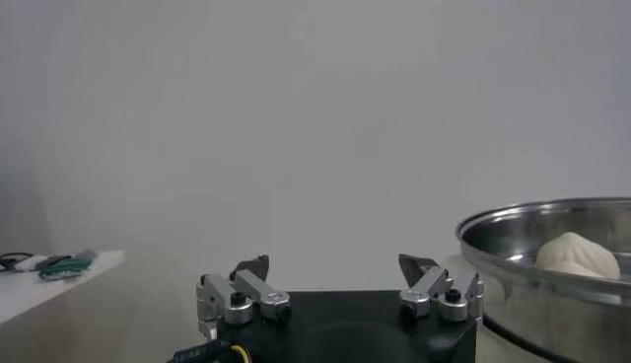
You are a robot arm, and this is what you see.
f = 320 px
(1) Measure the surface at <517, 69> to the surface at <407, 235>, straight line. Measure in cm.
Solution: 37.6 centimetres
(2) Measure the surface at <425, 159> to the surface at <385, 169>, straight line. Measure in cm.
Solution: 8.0 centimetres
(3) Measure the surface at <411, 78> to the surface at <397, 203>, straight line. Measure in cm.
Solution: 24.3 centimetres
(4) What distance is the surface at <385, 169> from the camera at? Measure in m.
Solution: 0.638 metres
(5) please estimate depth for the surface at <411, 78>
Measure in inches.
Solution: 24.3 inches
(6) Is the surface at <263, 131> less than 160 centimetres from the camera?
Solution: Yes
